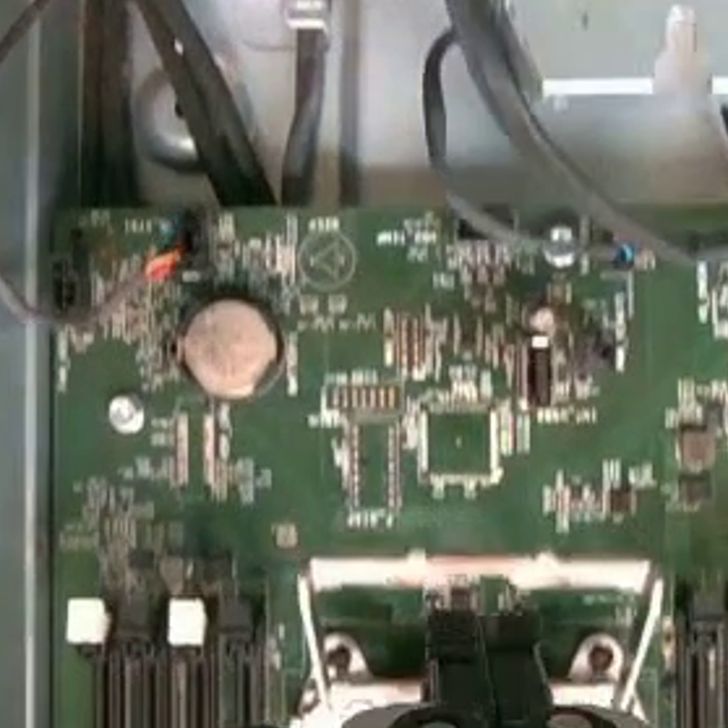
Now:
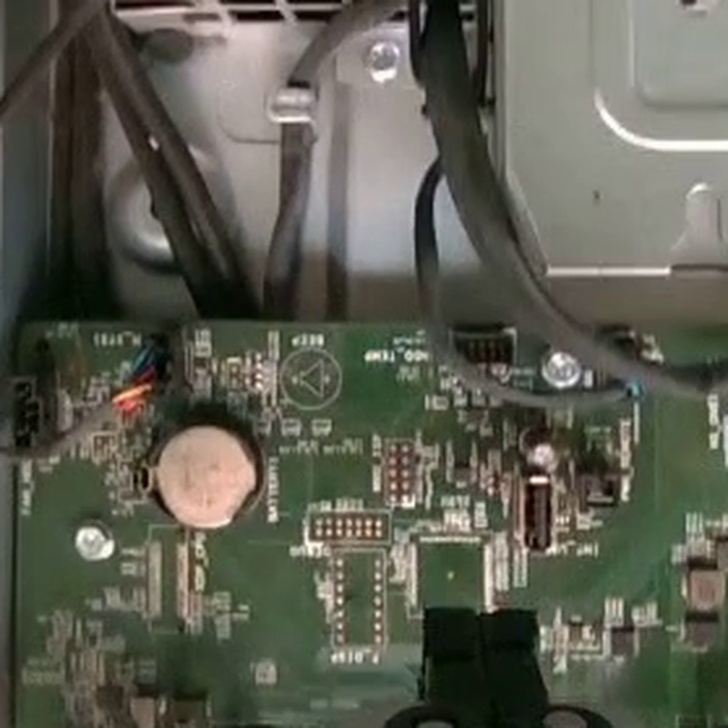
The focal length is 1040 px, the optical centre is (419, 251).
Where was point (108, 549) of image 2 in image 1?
[138, 420]
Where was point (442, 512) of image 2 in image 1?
[450, 382]
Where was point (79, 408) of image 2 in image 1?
[111, 288]
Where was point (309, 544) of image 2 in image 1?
[326, 413]
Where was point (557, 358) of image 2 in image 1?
[555, 235]
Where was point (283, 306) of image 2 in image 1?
[299, 199]
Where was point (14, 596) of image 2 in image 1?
[51, 465]
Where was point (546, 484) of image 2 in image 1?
[547, 348]
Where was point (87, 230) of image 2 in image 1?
[116, 131]
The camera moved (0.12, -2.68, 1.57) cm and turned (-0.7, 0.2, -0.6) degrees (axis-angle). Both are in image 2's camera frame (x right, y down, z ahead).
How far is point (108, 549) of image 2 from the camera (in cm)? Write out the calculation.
Match in image 1: (138, 420)
Lens distortion: small
Corrected for the turn = (138, 420) rotated by (0.7, -0.2, 0.6) degrees = (133, 404)
Parallax in y = 404 - 549 = -145 px
Pixels from centre = 404 - 251 = 153 px
Depth = (focal length · move down - pixels from centre · move ahead) / parallax = (1040 · (-2.68) - 153 · 1.57) / (-145) = (-2787.2 - 240.21) / (-145) = -3027.41 / (-145) = 20.9 cm
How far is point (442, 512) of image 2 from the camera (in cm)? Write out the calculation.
Match in image 1: (450, 382)
Lens distortion: small
Corrected for the turn = (450, 382) rotated by (0.7, -0.2, 0.6) degrees = (445, 369)
Parallax in y = 369 - 512 = -143 px
Pixels from centre = 369 - 251 = 118 px
Depth = (focal length · move down - pixels from centre · move ahead) / parallax = (1040 · (-2.68) - 118 · 1.57) / (-143) = (-2787.2 - 185.26) / (-143) = -2972.46 / (-143) = 20.8 cm
